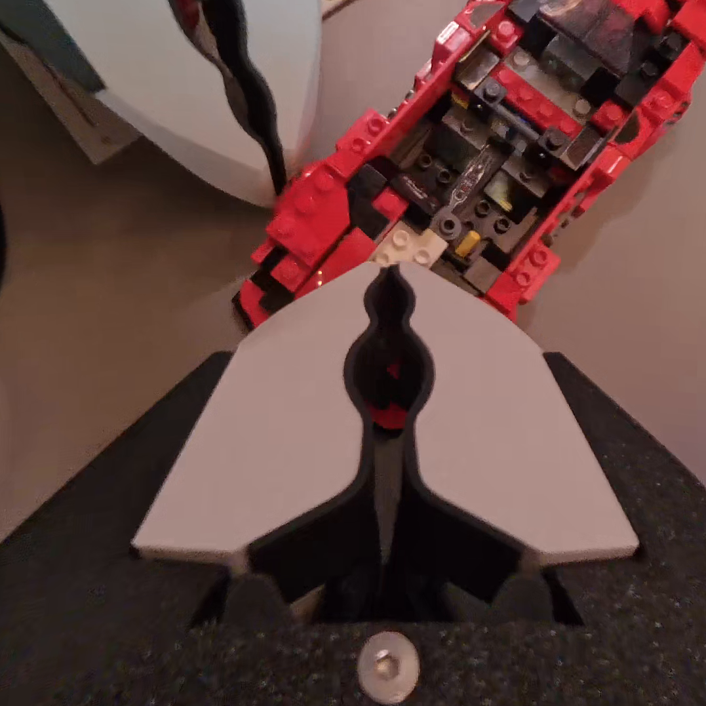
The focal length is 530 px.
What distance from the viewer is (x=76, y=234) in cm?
16.6

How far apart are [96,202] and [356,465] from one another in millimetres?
135

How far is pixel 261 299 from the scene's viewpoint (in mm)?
152

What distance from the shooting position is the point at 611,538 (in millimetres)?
65

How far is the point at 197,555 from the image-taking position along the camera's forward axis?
0.07 meters

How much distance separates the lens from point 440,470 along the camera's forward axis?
74 mm

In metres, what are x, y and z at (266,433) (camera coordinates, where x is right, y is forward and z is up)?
(-0.012, 0.082, -0.011)

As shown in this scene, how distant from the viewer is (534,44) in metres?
0.15

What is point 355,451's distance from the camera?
7.8 cm

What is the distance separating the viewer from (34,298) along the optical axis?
0.17 meters

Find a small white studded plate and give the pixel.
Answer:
[409,249]

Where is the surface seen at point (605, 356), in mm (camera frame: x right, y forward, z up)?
(80, 160, -1)
